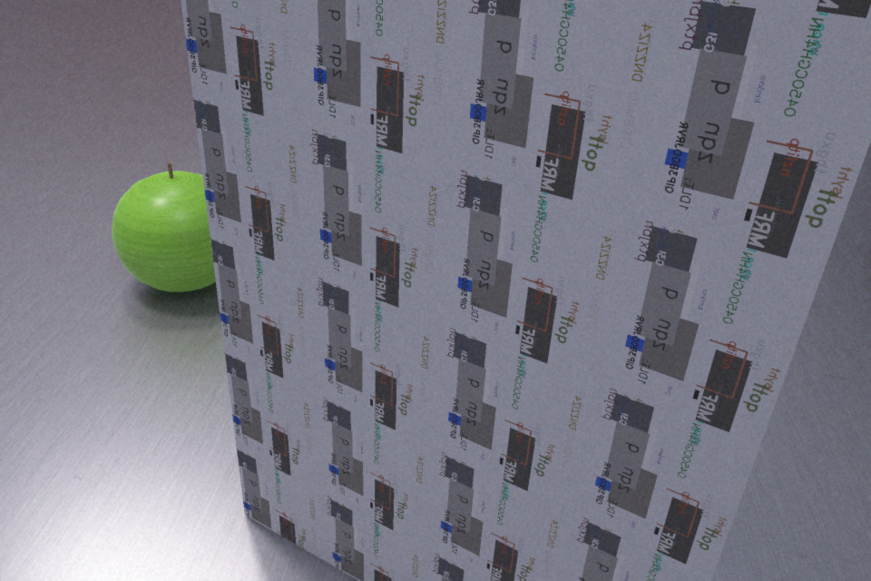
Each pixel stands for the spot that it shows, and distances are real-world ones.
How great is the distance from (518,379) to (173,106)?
72.0 cm

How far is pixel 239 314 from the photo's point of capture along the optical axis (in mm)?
281

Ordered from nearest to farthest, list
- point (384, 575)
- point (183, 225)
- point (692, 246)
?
point (692, 246) → point (384, 575) → point (183, 225)

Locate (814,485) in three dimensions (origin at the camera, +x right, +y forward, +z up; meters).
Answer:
(0.191, 0.378, -0.098)

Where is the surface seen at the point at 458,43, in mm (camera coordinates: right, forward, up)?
(6, 185, 61)

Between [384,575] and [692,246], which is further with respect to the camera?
[384,575]

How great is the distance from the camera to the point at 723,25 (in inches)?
6.00

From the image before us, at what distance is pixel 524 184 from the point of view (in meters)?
0.193

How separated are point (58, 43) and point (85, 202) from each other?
0.550 m

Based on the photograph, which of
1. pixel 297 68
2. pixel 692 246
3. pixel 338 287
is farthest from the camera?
pixel 338 287

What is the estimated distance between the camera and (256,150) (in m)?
0.239

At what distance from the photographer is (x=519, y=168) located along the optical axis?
0.628ft

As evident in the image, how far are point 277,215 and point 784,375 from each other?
0.158m

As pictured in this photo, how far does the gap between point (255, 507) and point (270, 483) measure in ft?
0.080

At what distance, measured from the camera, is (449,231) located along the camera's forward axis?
212 millimetres

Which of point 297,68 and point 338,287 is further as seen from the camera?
point 338,287

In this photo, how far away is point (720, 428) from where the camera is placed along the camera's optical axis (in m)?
0.193

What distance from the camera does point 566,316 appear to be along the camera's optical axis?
203 millimetres

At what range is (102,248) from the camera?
551 millimetres

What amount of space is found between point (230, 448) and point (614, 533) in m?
0.220

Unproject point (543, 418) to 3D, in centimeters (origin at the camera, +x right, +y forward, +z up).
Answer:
(3.2, 22.3, -3.8)

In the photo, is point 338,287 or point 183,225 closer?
point 338,287

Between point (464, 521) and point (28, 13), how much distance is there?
123.5 centimetres
